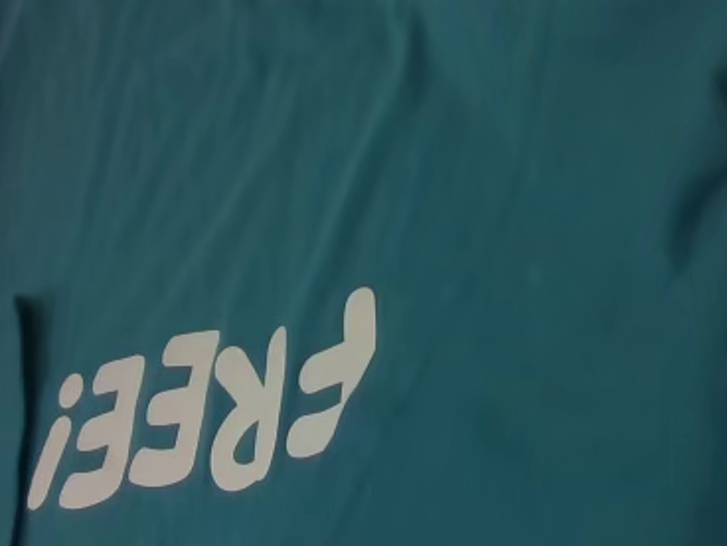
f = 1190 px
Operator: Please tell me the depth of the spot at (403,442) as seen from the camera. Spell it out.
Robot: Three hundred fourteen millimetres.
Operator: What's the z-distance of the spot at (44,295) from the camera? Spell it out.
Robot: Four hundred ninety-nine millimetres.
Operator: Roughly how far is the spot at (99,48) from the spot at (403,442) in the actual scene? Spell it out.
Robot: Three hundred nine millimetres.
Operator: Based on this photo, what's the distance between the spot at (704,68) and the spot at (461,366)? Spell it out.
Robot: Ninety-five millimetres.
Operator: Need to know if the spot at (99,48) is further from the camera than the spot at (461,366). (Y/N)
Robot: Y.
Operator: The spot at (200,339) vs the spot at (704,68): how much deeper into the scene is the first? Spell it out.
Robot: One hundred seventeen millimetres.
